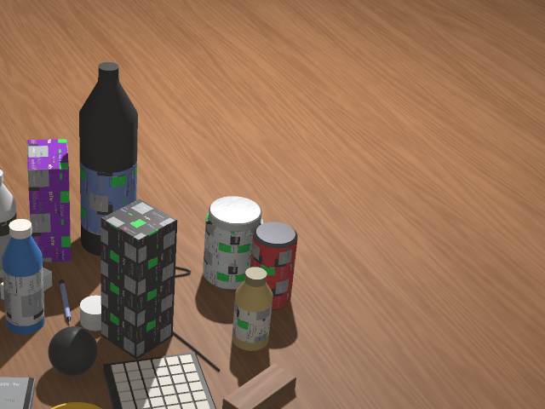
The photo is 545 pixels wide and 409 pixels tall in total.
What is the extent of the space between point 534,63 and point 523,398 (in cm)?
119.3

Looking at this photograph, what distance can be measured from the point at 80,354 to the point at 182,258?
33.1 cm

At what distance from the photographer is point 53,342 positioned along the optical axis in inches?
56.14

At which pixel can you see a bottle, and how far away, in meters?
[23, 280], 1.469 meters

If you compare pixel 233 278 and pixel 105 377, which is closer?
pixel 105 377

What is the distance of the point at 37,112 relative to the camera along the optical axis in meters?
2.083

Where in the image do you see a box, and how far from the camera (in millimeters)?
(49, 198), 1608 millimeters

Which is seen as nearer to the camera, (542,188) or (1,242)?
(1,242)

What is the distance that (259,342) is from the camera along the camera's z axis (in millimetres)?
1524

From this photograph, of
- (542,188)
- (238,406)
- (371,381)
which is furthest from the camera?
(542,188)

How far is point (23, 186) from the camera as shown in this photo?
1852mm

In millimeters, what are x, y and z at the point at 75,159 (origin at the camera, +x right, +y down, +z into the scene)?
(-359, -82, 1943)

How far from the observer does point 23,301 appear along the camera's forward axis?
148.7 centimetres

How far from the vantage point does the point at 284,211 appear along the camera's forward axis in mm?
1852

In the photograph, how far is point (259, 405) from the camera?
4.615 ft

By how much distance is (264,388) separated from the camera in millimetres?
1433

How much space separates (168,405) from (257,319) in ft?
0.605

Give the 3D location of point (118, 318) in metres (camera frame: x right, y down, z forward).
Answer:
(-0.214, 0.158, 1.482)

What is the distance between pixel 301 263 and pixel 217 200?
0.622 ft
